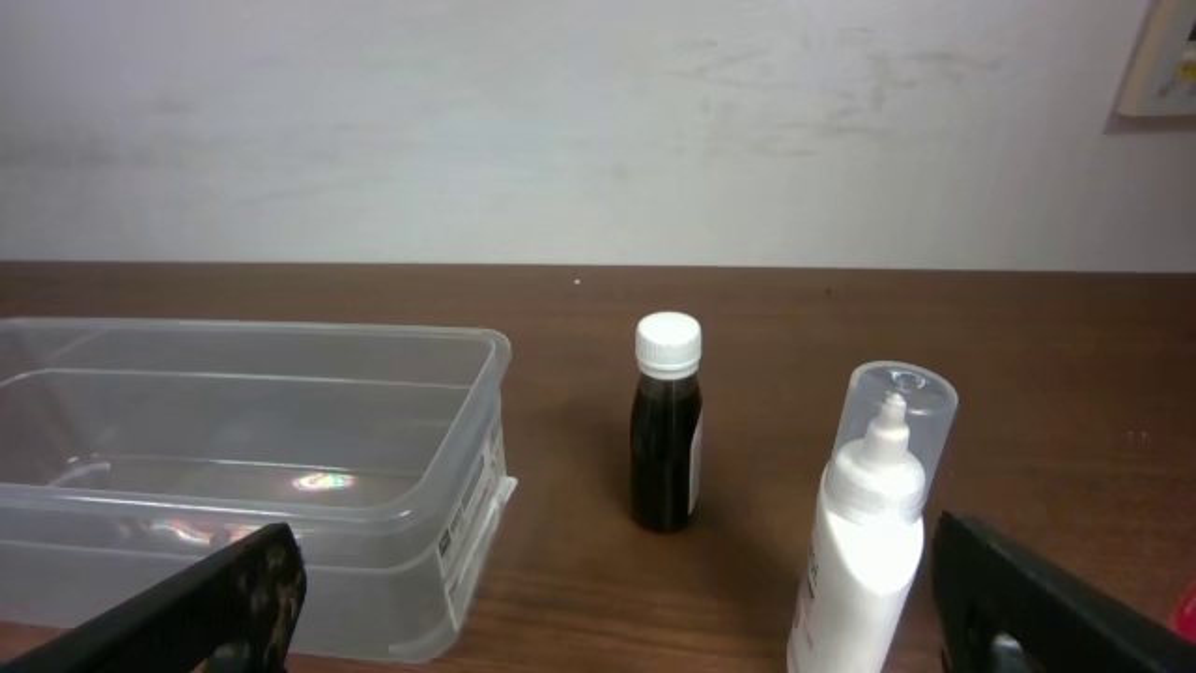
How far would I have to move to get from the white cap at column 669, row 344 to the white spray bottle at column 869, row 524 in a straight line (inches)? Looks like 4.5 in.
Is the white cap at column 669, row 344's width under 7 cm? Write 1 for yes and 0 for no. 1
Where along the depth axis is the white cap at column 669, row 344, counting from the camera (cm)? Around 27.0 cm.
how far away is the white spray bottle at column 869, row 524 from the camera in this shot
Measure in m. Its depth is about 0.182 m.
